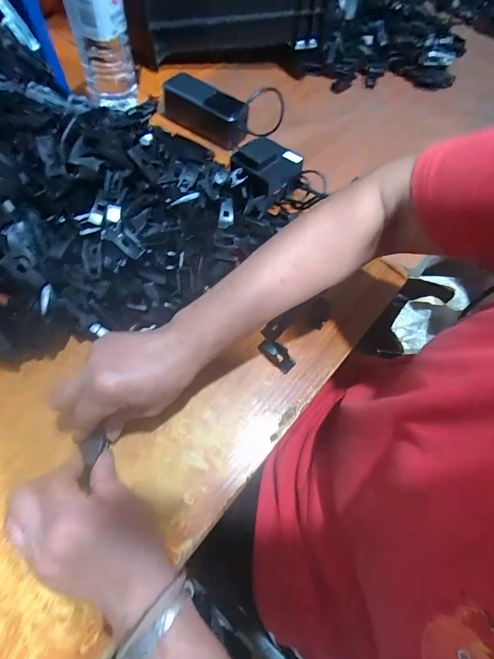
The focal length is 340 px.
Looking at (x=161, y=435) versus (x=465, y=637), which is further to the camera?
(x=161, y=435)

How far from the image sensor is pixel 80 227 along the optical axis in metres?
0.354

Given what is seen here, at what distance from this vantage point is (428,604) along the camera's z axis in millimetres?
189

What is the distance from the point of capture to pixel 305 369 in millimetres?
375

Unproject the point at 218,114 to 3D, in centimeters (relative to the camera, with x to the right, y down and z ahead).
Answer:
(-4.2, -31.4, 49.2)

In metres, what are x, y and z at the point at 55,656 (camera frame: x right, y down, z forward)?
(-0.141, 0.242, 0.250)

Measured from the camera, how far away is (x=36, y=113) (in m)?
0.362

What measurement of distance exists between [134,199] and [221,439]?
278 mm

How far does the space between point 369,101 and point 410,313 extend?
43.3 centimetres

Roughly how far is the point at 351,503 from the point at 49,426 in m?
0.290

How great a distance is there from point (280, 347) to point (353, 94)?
0.573m

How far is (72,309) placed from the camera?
350mm

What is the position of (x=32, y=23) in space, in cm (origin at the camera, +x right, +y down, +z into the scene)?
(-24.4, -34.8, 38.4)

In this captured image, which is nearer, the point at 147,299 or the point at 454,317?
the point at 147,299

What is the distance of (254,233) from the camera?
1.397 feet

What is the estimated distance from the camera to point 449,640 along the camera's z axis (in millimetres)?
170

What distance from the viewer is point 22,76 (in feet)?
1.227

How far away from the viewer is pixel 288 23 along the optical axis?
22.89 inches

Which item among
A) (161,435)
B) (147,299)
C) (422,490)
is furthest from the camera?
(147,299)

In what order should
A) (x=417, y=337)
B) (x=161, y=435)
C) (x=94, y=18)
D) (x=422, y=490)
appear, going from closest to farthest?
(x=422, y=490) < (x=161, y=435) < (x=94, y=18) < (x=417, y=337)

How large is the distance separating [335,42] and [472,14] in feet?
1.712

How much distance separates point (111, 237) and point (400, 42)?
738 mm

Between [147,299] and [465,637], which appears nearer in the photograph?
[465,637]
